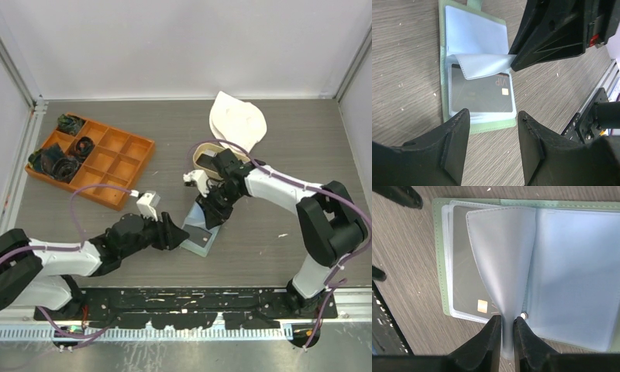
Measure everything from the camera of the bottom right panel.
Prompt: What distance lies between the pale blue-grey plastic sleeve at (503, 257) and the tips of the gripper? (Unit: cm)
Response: 4.4 centimetres

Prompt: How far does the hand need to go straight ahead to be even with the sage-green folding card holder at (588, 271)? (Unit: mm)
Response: 19 millimetres

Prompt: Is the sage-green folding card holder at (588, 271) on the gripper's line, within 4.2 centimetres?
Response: No

